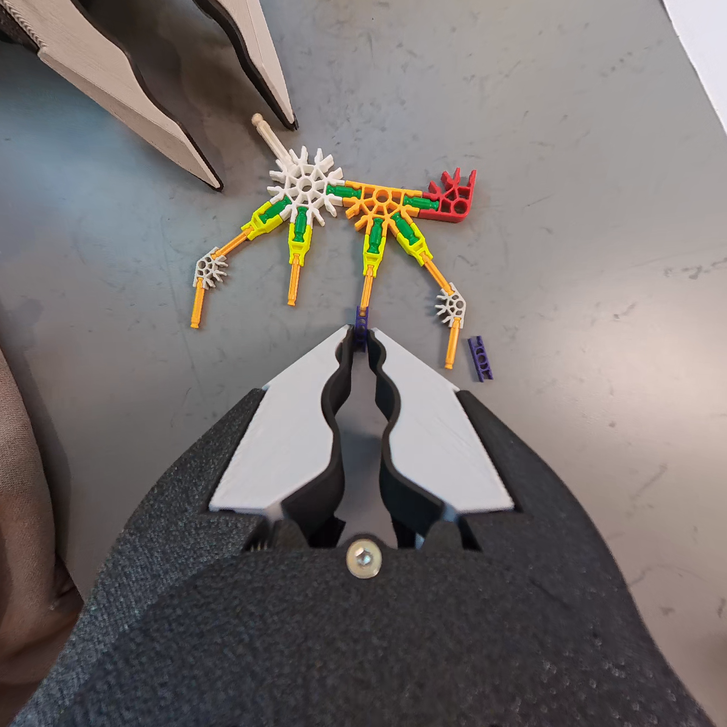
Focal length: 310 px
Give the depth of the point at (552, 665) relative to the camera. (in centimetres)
4.1 cm, roughly.
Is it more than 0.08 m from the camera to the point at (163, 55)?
Yep.
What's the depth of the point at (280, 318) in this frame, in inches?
Maybe 6.2 in.
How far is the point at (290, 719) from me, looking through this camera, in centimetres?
It's about 3.7 cm away.
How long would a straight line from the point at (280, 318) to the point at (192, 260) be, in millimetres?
I get 54 mm.
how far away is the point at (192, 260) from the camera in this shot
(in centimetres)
About 15.7 cm from the camera.
